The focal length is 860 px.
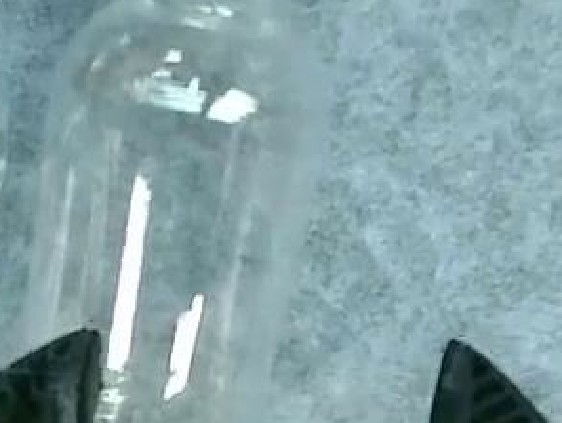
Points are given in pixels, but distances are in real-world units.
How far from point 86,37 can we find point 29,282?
0.153ft

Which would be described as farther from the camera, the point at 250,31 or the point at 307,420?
the point at 307,420

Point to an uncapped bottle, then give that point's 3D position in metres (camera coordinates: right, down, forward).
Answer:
(174, 220), at (-0.019, 0.002, 0.155)

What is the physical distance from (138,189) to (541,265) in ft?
0.250

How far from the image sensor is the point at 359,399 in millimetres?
172

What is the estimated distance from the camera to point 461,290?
6.56 inches

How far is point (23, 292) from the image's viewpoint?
155 millimetres

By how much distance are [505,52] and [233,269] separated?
0.061 m

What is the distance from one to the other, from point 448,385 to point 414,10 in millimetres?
65

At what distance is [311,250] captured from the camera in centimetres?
16.0

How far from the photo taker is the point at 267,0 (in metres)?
0.144

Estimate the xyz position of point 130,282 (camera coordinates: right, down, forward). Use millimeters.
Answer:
(-28, 13, 157)

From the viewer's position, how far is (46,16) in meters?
0.140

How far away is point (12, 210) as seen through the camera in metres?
0.150

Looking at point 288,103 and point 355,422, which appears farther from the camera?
point 355,422

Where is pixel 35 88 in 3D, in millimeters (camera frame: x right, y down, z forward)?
(-42, -21, 144)

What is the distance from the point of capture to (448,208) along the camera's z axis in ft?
0.528
